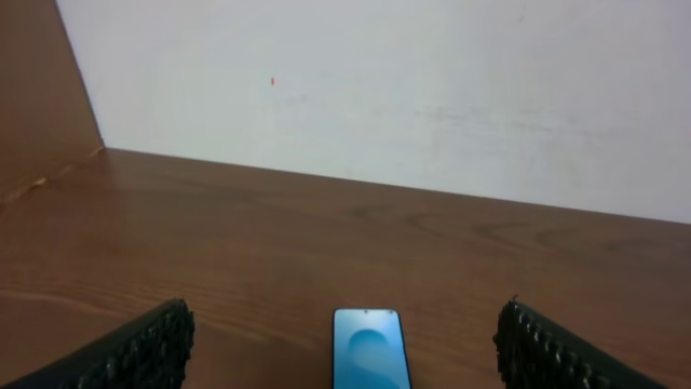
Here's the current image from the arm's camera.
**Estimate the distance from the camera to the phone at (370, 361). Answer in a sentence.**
Its depth is about 348 millimeters.

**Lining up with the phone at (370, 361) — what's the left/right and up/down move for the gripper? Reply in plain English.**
23 millimeters right and 229 millimeters down to line up with the phone at (370, 361).

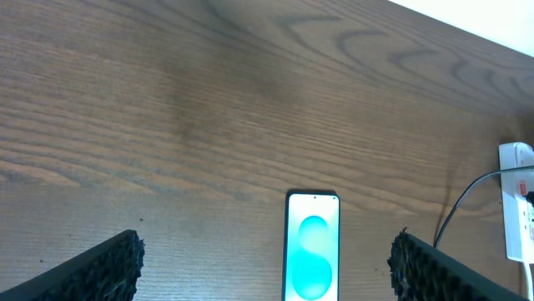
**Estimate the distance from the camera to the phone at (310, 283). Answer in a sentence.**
Its depth is about 335 millimeters.

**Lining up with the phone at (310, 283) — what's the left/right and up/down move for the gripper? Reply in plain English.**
52 millimeters right and 224 millimeters down to line up with the phone at (310, 283).

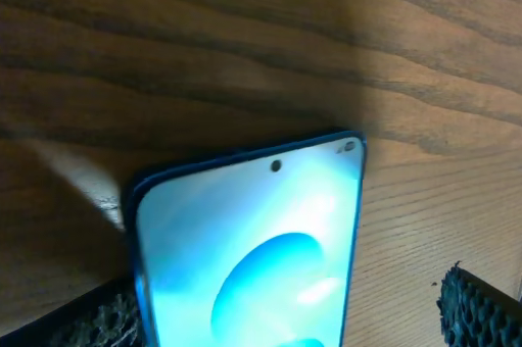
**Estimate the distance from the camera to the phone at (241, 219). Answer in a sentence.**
Its depth is about 92 millimeters.

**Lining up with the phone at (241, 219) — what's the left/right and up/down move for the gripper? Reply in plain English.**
15 millimeters left and 19 millimeters up to line up with the phone at (241, 219).

